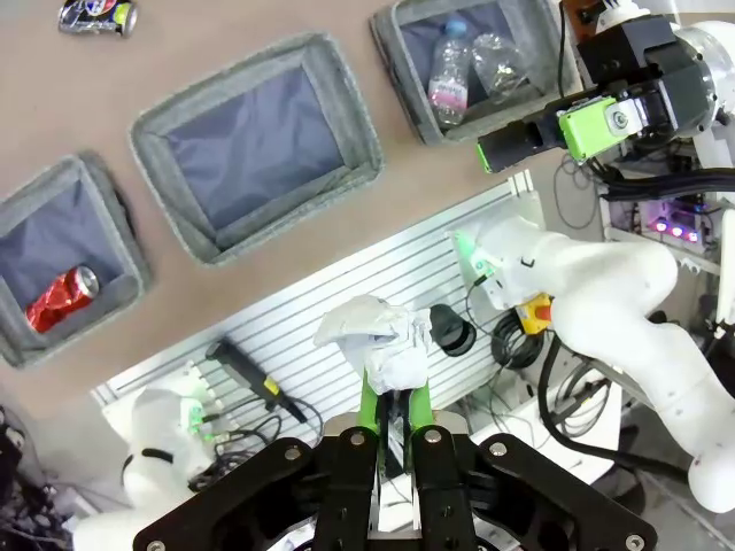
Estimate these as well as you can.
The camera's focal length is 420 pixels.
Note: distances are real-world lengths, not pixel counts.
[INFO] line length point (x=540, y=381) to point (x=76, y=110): 91 centimeters
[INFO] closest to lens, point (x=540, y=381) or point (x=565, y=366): point (x=540, y=381)
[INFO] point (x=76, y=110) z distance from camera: 44 centimeters
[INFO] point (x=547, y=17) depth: 54 centimeters
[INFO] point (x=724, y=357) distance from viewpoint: 194 centimeters
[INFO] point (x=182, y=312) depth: 59 centimeters
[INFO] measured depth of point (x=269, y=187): 57 centimeters
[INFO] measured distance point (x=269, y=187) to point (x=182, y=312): 23 centimeters
